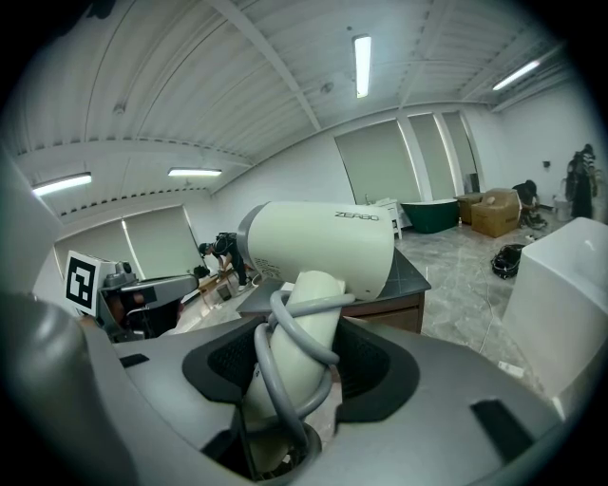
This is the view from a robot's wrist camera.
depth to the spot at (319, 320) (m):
0.08
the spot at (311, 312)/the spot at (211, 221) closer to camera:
spot at (311, 312)
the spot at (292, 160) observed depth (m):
3.15
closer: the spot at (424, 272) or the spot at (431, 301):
spot at (431, 301)
